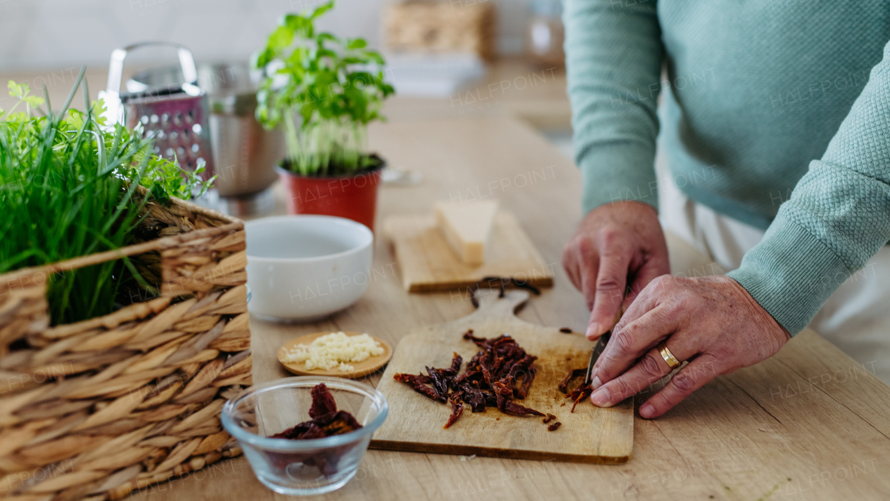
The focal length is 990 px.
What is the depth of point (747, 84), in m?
1.128
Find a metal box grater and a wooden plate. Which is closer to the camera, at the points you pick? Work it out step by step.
Metal box grater: at (164, 110), depth ≈ 109.1 cm
Wooden plate: at (336, 371), depth ≈ 89.1 cm
Compare the depths: 89.1 < 109.1
Closer to the camera: wooden plate
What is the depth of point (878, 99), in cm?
87.5
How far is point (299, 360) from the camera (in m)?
0.908
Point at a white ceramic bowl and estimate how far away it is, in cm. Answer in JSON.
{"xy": [306, 266], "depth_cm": 95.3}
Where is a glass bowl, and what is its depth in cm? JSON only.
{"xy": [302, 455], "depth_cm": 72.5}
